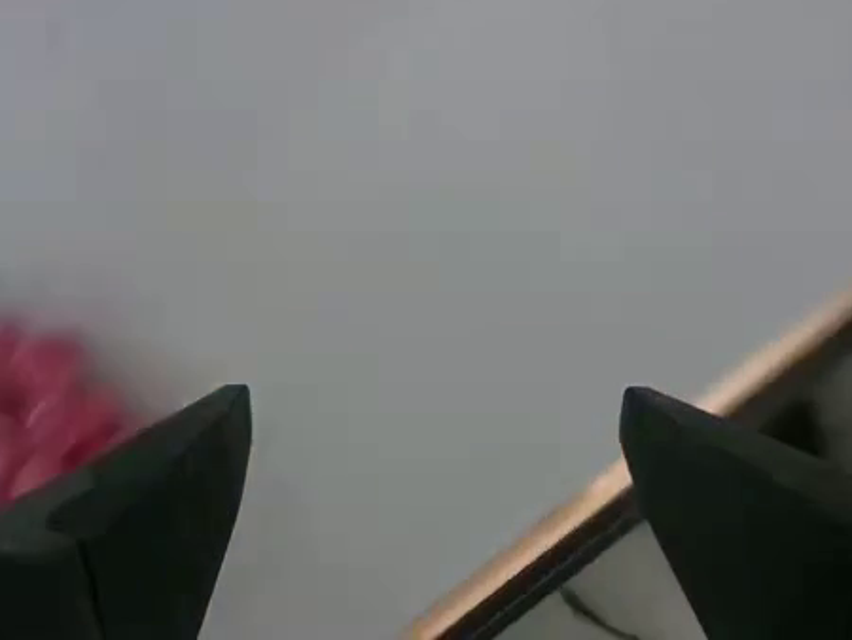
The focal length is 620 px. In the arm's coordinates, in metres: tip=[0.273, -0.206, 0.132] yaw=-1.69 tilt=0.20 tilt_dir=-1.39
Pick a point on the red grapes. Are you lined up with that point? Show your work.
Red grapes: at (2, 409)
Where the gripper would land: (351, 263)
Gap right in the image ≈ -0.114 m
Gap up in the image ≈ -0.035 m
Image right, in the arm's axes = (cos(yaw), sin(yaw)) = (cos(-1.69), sin(-1.69)) = (-0.119, -0.993)
Image up, in the arm's axes = (-sin(yaw), cos(yaw)) = (0.993, -0.119)
Move = gap right × image right + gap up × image up = -0.114 × (-0.119, -0.993) + (-0.035) × (0.993, -0.119) = (-0.021, 0.117) m
Target = tip + move = (0.273, -0.206) + (-0.021, 0.117) = (0.252, -0.089) m
Length of the move = √((-0.021)² + 0.117²) = 0.119 m
Lined up (within 0.02 m)? 0.119 ≥ 0.02, so no
